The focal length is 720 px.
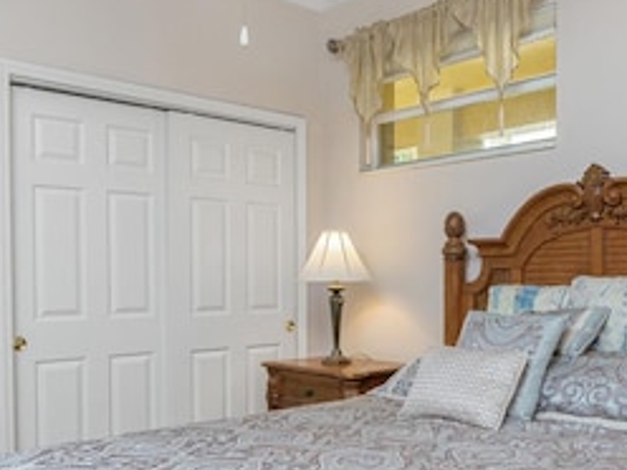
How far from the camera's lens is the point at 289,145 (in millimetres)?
4399

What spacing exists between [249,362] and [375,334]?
29.0 inches

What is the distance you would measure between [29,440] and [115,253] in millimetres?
946

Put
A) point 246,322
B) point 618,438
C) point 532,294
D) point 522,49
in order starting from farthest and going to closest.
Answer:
point 246,322 > point 522,49 > point 532,294 > point 618,438

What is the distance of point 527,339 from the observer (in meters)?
2.34

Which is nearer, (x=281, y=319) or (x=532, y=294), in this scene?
(x=532, y=294)

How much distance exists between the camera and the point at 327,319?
4417mm

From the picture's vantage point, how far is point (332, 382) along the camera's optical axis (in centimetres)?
341

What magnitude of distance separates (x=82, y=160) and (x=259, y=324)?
1260mm

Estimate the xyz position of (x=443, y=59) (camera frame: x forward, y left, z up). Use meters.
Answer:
(3.75, -0.69, 0.90)

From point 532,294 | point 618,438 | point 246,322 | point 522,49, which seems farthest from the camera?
point 246,322

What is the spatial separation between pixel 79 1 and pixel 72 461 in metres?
2.51

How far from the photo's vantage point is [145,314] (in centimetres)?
385

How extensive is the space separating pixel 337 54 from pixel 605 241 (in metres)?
2.21

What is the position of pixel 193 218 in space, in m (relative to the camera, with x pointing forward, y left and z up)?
(4.03, 0.60, 0.07)

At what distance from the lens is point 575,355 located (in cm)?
234

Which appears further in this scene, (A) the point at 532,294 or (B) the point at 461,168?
(B) the point at 461,168

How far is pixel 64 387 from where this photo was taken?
3588 mm

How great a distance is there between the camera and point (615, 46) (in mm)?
2889

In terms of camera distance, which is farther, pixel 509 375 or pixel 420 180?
pixel 420 180

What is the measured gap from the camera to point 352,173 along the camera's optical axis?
426 cm

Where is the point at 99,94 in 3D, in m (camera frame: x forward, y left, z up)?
(3.77, 0.98, 0.65)

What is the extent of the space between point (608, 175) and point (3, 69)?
8.62 ft
